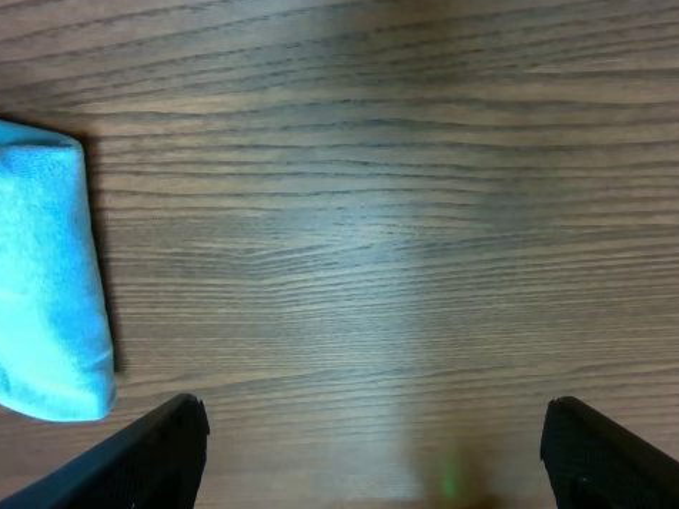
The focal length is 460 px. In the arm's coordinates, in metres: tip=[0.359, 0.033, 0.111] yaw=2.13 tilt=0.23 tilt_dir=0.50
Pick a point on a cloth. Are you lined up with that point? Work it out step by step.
Cloth: at (14, 324)
Spot straight below the gripper: (379, 160)
Error right in the picture ≈ -0.162 m
Error up in the picture ≈ -0.067 m
Picture right, in the arm's axes = (cos(yaw), sin(yaw)) = (cos(2.13), sin(2.13)) = (-0.531, 0.848)
Picture up, in the arm's axes = (-sin(yaw), cos(yaw)) = (-0.848, -0.531)
Move = error right × picture right + error up × picture up = -0.162 × (-0.531, 0.848) + (-0.067) × (-0.848, -0.531) = (0.143, -0.102) m
Goal = tip + move = (0.359, 0.033) + (0.143, -0.102) = (0.502, -0.069) m
Distance to move = √(0.143² + (-0.102)²) = 0.176 m
Lined up (within 0.02 m)? 0.176 ≥ 0.02, so no
